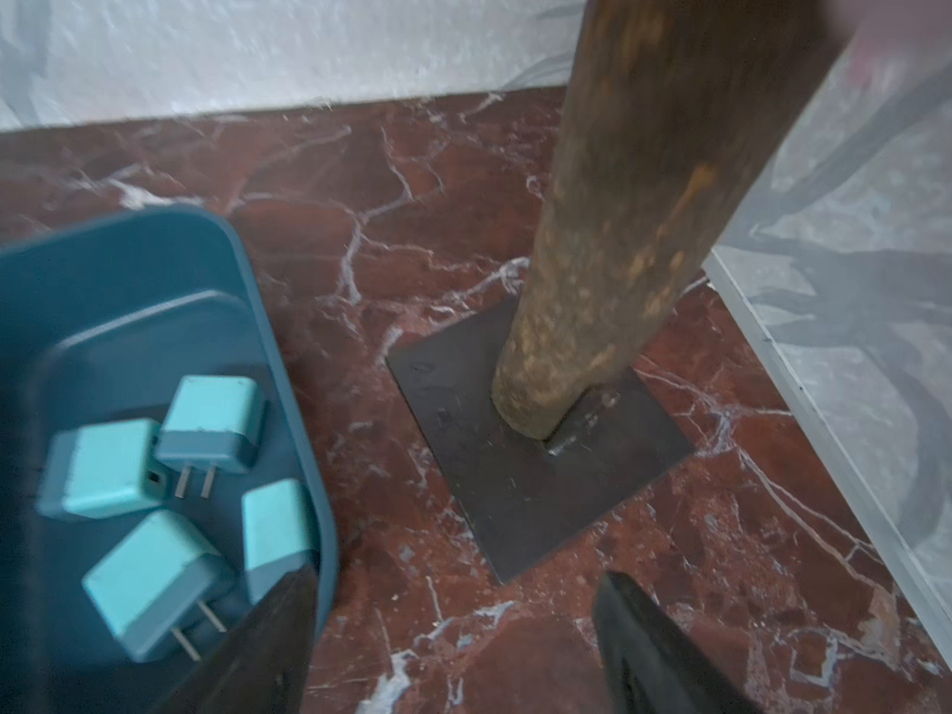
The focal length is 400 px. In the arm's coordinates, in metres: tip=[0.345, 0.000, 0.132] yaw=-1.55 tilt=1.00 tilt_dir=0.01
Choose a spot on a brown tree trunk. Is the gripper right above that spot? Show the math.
Brown tree trunk: pixel (694, 83)
Where the gripper would land: (449, 601)
Gap right in the picture ≈ 0.045 m
Gap up in the picture ≈ 0.077 m
Picture right, in the arm's axes = (cos(yaw), sin(yaw)) = (cos(-1.55), sin(-1.55)) = (0.021, -1.000)
Picture up, in the arm's axes = (-sin(yaw), cos(yaw)) = (1.000, 0.021)
Move = gap right * picture right + gap up * picture up = 0.045 * (0.021, -1.000) + 0.077 * (1.000, 0.021) = (0.078, -0.043) m
Goal = tip + move = (0.345, 0.000) + (0.078, -0.043) = (0.423, -0.043) m
Length of the move = sqrt(0.078^2 + (-0.043)^2) = 0.089 m
Lined up (within 0.02 m)? 0.089 >= 0.02, so no
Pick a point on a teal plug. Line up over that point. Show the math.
Teal plug: pixel (210, 432)
Where the gripper would land: (449, 601)
Gap right in the picture ≈ -0.127 m
Gap up in the picture ≈ 0.071 m
Picture right, in the arm's axes = (cos(yaw), sin(yaw)) = (cos(-1.55), sin(-1.55)) = (0.021, -1.000)
Picture up, in the arm's axes = (-sin(yaw), cos(yaw)) = (1.000, 0.021)
Move = gap right * picture right + gap up * picture up = -0.127 * (0.021, -1.000) + 0.071 * (1.000, 0.021) = (0.068, 0.128) m
Goal = tip + move = (0.345, 0.000) + (0.068, 0.128) = (0.413, 0.128) m
Length of the move = sqrt(0.068^2 + 0.128^2) = 0.145 m
Lined up to begin with (within 0.02 m)? 0.145 >= 0.02, so no
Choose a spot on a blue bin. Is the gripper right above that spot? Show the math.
Blue bin: pixel (55, 338)
Where the gripper would land: (449, 601)
Gap right in the picture ≈ -0.246 m
Gap up in the picture ≈ 0.131 m
Picture right, in the arm's axes = (cos(yaw), sin(yaw)) = (cos(-1.55), sin(-1.55)) = (0.021, -1.000)
Picture up, in the arm's axes = (-sin(yaw), cos(yaw)) = (1.000, 0.021)
Move = gap right * picture right + gap up * picture up = -0.246 * (0.021, -1.000) + 0.131 * (1.000, 0.021) = (0.126, 0.249) m
Goal = tip + move = (0.345, 0.000) + (0.126, 0.249) = (0.471, 0.249) m
Length of the move = sqrt(0.126^2 + 0.249^2) = 0.279 m
Lined up (within 0.02 m)? 0.279 >= 0.02, so no
